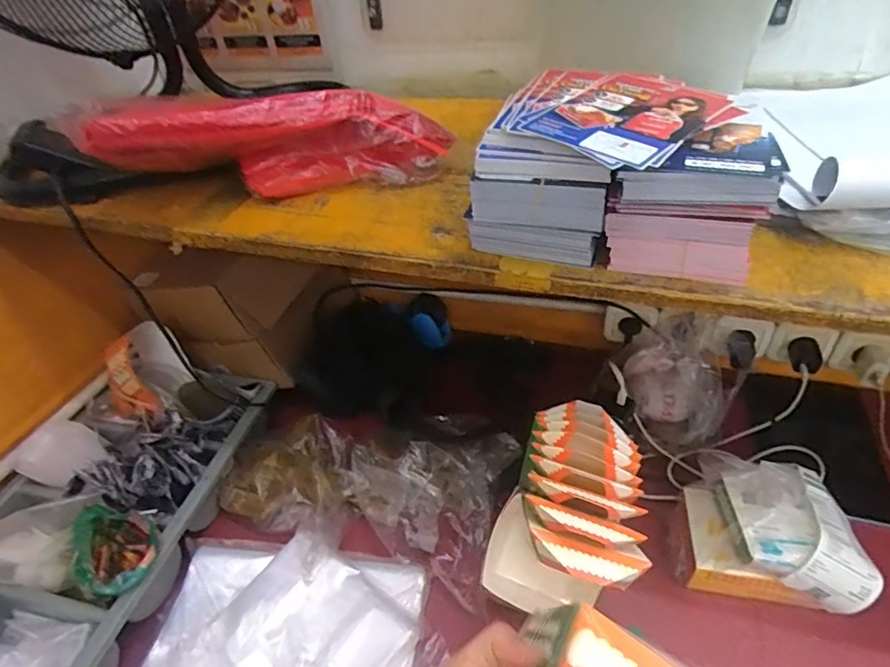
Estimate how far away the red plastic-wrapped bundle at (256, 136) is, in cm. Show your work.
Opposite edges: (79, 151), (452, 134)
Real size ≈ 38.0 cm
Size in the image = sqrt((452 - 79)^2 + (151 - 134)^2) = 373 px
Focal length ≈ 520 px
Distance = focal length * real size / size in the image = 520 * 38.0 / 373 = 53.0 cm
